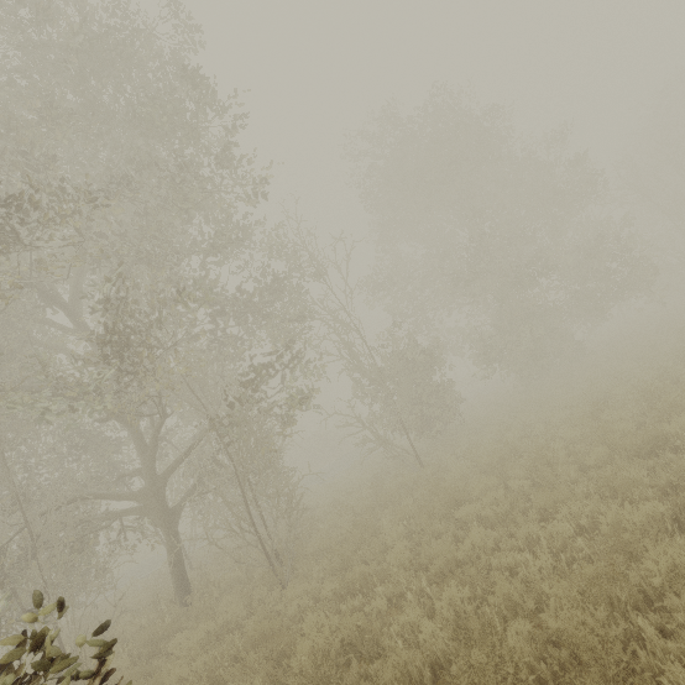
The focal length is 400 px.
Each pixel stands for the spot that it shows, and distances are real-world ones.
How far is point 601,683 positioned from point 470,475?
7.70 metres

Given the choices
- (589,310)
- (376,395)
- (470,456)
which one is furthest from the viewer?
(589,310)

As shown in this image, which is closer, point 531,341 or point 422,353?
point 422,353

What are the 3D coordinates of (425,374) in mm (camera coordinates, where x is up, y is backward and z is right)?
(-1422, -17943, 3798)

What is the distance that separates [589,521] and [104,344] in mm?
9151

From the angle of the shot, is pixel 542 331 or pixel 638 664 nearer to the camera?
pixel 638 664

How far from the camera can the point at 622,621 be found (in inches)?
154

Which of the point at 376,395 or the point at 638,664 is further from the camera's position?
the point at 376,395

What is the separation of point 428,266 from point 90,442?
2157 centimetres

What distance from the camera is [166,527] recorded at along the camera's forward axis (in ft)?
38.4

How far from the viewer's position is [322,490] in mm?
19710

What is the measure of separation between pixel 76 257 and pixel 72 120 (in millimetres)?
4883

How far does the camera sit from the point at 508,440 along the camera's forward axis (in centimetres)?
1204

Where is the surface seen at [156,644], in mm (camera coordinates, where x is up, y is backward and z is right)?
(-7260, -9620, -4464)

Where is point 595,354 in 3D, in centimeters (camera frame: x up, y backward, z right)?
(-60, -2038, 1307)

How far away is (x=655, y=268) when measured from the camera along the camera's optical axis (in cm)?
1902

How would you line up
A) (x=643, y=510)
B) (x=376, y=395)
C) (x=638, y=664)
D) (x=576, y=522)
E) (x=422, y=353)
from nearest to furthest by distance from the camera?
(x=638, y=664) → (x=643, y=510) → (x=576, y=522) → (x=422, y=353) → (x=376, y=395)

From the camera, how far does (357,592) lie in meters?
7.01

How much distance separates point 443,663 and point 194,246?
1233cm

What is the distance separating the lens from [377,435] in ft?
45.0

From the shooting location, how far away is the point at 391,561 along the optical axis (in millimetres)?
7464

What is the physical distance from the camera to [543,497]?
7.31 metres
